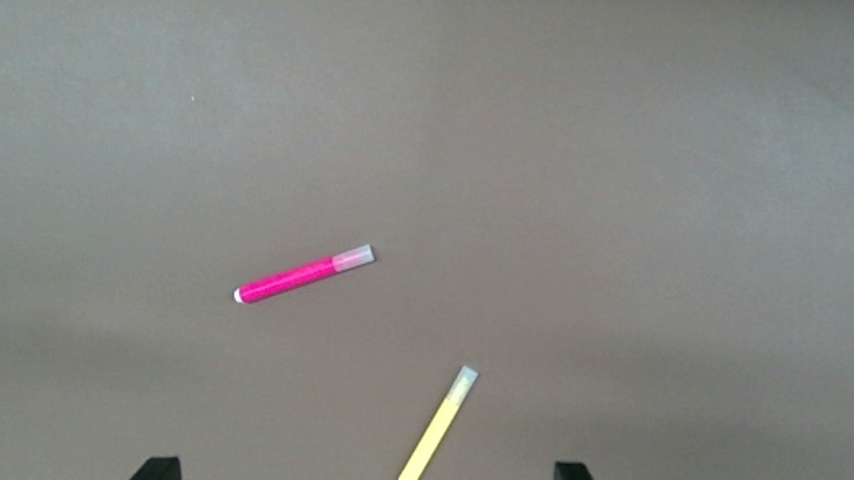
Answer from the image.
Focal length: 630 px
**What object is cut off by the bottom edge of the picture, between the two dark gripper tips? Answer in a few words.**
A yellow marker pen

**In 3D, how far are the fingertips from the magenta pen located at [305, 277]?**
I'd put it at 16.7 inches.

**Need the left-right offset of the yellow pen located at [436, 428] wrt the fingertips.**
Approximately 1.3 inches to the right.

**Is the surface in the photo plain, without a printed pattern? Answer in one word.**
Yes

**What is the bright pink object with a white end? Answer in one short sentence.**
It is a pink marker pen.

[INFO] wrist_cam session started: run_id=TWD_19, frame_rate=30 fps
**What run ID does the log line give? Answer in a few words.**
TWD_19

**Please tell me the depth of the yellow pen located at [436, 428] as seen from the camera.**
Somewhere near 23.0 inches.

